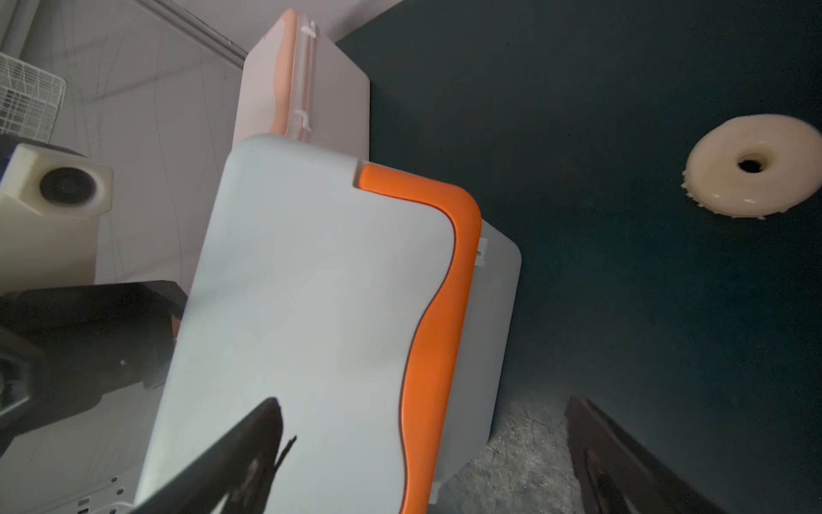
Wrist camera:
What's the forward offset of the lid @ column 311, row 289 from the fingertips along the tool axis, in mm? ~82 millimetres.
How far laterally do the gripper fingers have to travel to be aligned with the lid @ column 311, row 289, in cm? 6.5 centimetres to the left.
